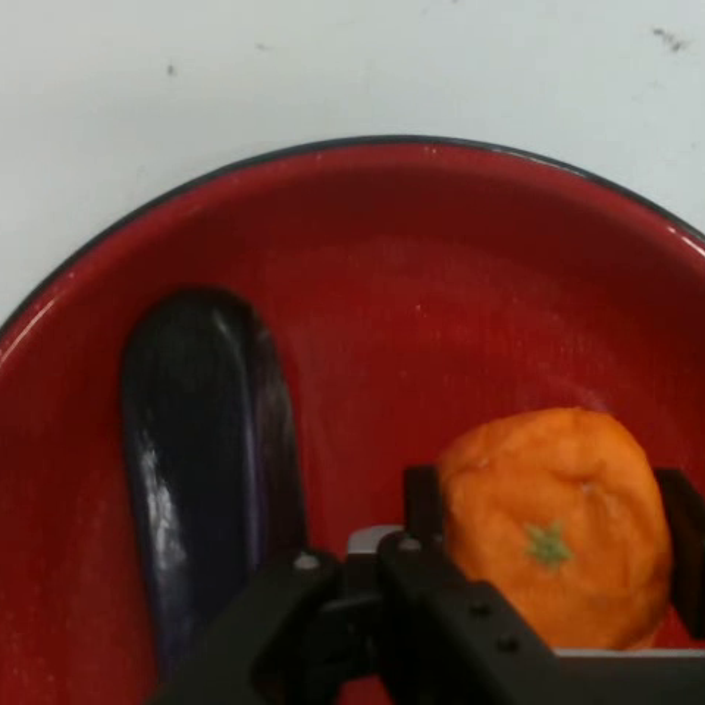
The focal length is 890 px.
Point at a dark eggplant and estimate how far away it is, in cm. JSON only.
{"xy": [210, 448], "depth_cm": 21.4}
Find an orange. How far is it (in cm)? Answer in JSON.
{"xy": [552, 503], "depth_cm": 16.1}
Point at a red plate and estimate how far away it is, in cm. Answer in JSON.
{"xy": [442, 287], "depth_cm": 25.0}
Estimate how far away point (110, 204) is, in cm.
27.5
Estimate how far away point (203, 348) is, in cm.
22.1
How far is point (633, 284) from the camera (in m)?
0.227
